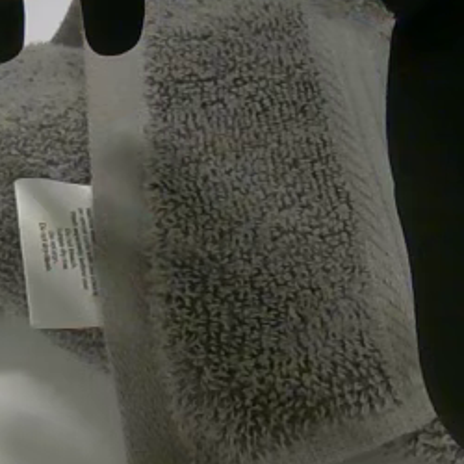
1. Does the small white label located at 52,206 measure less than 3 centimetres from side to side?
yes
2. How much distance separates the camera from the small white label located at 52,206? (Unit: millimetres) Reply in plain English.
Seen from the camera, the small white label located at 52,206 lies at a depth of 204 millimetres.
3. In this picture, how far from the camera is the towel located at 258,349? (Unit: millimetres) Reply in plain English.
Along the camera's viewing axis, the towel located at 258,349 is 166 millimetres out.
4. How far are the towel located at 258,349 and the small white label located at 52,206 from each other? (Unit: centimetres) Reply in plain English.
The direct distance between the towel located at 258,349 and the small white label located at 52,206 works out to 7.5 centimetres.
